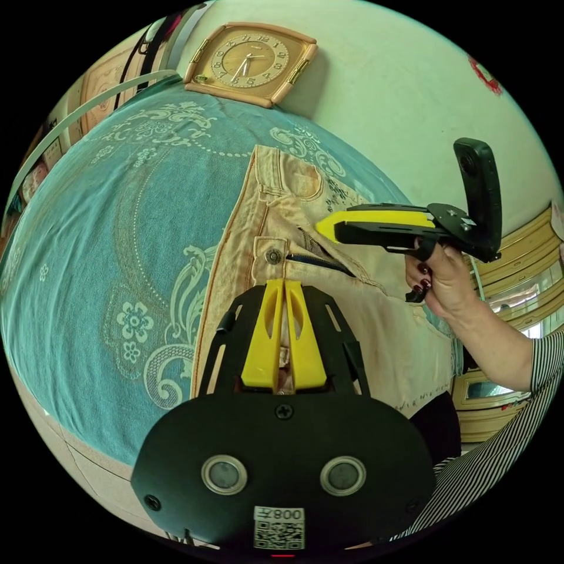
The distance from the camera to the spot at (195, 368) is fourteen centimetres.
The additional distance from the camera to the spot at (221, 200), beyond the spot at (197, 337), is six centimetres.
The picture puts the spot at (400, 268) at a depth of thirty-eight centimetres.
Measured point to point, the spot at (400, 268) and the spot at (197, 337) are forty-eight centimetres apart.
